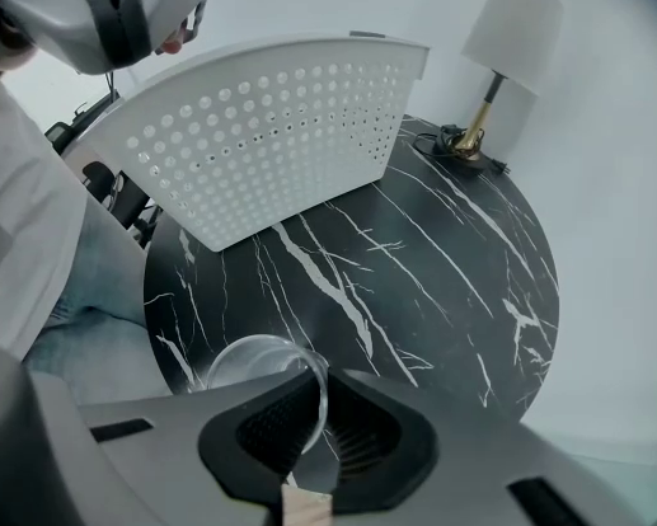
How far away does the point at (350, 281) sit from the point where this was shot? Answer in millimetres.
~243mm
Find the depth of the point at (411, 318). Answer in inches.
~8.7in
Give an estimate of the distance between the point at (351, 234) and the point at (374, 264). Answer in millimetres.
~56mm
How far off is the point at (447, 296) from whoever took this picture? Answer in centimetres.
~23.1cm
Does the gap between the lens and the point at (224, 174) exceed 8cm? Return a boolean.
True
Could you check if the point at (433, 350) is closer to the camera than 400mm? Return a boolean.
True
